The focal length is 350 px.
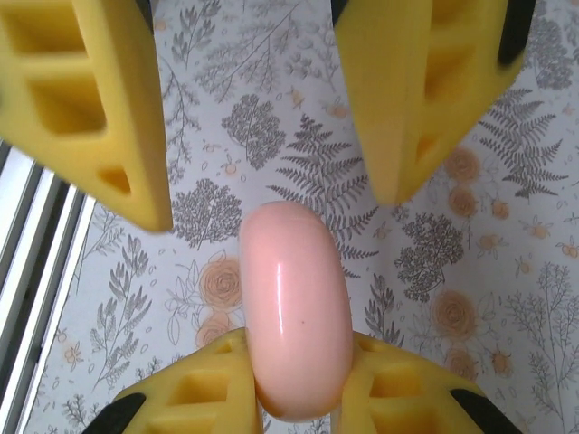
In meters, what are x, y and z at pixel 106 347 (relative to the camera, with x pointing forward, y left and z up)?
(0.253, 0.134, -0.094)

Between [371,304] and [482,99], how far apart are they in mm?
241

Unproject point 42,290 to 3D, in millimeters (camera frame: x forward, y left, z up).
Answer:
(262, 188, -56)

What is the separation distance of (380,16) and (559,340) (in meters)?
0.353

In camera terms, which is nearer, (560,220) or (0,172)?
(0,172)

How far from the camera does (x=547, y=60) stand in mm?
409

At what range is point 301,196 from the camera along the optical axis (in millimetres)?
311

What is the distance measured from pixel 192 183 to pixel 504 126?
323mm

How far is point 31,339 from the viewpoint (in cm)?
25.1

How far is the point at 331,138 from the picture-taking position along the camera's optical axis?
33.2cm

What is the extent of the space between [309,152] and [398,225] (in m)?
0.104

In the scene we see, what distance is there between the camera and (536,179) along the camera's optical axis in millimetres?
355

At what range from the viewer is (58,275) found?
0.267 meters

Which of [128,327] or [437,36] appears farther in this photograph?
[128,327]

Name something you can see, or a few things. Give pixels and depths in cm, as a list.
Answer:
- charging case [293, 308]: 6.3 cm

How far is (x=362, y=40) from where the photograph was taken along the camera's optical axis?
8.5cm

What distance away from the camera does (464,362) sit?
0.949 ft

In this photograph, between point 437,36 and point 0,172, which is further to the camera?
point 0,172
